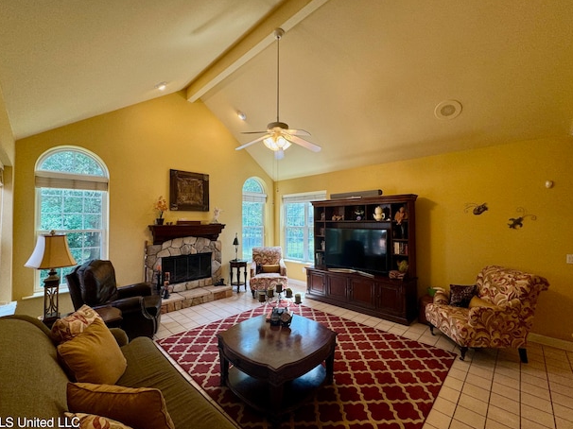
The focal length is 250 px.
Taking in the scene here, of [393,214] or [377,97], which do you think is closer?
[377,97]

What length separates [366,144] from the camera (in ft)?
14.8

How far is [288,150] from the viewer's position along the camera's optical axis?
18.1ft

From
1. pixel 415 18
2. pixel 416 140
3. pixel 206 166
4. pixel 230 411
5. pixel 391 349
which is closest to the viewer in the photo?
pixel 230 411

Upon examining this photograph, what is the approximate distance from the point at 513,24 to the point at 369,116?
1.83 meters

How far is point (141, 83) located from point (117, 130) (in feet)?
4.25

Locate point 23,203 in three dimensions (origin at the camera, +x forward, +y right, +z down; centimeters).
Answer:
(360, -367, -15)

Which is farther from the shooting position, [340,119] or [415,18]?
[340,119]

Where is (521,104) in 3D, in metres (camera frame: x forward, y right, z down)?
(3.04, 2.83, -1.33)

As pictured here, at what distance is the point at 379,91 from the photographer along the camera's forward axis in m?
3.55

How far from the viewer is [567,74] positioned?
2.63 metres

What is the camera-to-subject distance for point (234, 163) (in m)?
5.98

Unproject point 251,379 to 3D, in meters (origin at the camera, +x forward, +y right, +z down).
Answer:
(2.39, -0.32, 1.55)

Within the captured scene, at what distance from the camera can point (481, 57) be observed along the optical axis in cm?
275

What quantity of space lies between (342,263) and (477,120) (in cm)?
302

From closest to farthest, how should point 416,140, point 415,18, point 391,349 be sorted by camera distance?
point 415,18
point 391,349
point 416,140

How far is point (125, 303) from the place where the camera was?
305 centimetres

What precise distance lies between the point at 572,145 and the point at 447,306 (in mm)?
2477

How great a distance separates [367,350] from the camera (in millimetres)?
3105

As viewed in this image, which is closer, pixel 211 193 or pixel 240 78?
pixel 240 78

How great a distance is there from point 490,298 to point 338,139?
3.27 m

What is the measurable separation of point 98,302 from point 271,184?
15.0ft

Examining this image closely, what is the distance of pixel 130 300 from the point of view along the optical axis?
10.2ft
